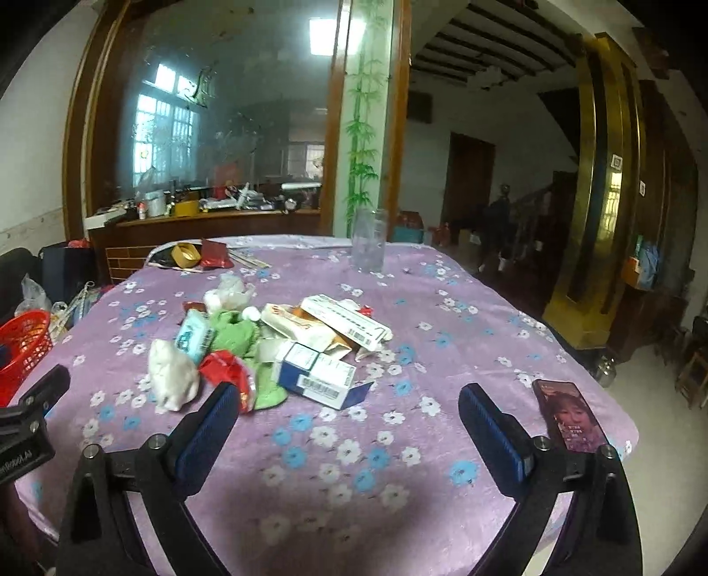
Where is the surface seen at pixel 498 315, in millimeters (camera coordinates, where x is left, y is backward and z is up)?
(-296, -484, -18)

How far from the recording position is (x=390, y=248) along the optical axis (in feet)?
2.74

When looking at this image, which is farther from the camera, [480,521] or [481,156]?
[481,156]

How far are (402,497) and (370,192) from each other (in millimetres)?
1152

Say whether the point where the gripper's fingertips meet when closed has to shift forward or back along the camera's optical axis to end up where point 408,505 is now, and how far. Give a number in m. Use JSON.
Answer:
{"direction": "forward", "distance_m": 0.036}

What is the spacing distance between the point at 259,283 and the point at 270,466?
0.41 metres

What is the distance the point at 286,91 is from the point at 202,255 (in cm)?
83.4

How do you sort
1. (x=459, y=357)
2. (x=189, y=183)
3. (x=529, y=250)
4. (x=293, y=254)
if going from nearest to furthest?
1. (x=459, y=357)
2. (x=293, y=254)
3. (x=189, y=183)
4. (x=529, y=250)

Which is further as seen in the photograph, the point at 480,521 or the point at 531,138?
the point at 531,138

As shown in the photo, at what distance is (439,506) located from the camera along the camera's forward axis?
0.16m

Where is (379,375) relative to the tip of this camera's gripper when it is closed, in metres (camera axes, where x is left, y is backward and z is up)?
(-0.035, -0.189, -0.047)

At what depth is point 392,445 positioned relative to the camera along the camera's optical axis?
226 mm

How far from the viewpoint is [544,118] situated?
2780 mm

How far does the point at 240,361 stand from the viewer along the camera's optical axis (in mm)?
254

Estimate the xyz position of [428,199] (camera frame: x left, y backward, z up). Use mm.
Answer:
(-1332, -4212, 1801)

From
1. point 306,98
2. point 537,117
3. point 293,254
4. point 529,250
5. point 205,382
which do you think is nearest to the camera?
point 205,382

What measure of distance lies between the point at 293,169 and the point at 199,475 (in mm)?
1181

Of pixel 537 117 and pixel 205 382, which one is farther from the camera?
pixel 537 117

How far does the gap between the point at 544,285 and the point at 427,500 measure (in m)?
2.83

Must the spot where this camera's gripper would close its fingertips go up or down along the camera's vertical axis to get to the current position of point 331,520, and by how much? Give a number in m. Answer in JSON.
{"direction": "down", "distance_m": 0.119}

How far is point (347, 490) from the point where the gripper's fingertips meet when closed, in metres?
0.12

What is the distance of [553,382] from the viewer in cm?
28.6

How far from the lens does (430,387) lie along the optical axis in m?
0.30

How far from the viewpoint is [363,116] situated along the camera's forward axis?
3.147ft

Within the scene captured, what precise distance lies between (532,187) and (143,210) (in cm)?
502.7

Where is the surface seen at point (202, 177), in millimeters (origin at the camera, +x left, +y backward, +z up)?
(656, -987, 573)

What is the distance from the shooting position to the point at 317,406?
0.874 ft
